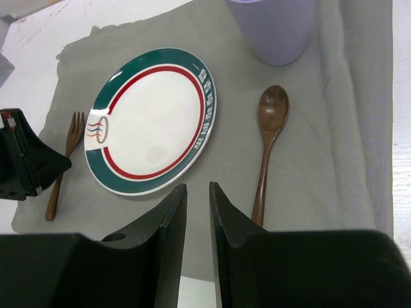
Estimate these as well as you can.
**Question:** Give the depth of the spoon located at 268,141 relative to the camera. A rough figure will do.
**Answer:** 0.26 m

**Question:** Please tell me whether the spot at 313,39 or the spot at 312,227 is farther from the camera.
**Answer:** The spot at 313,39

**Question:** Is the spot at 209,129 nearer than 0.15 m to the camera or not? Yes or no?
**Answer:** No

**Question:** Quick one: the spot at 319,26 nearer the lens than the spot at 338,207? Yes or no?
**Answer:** No

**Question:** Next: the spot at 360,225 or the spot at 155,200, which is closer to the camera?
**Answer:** The spot at 360,225

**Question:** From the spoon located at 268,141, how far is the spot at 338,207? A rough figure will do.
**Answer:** 0.09 m

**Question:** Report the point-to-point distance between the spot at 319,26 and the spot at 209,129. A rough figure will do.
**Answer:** 0.16 m

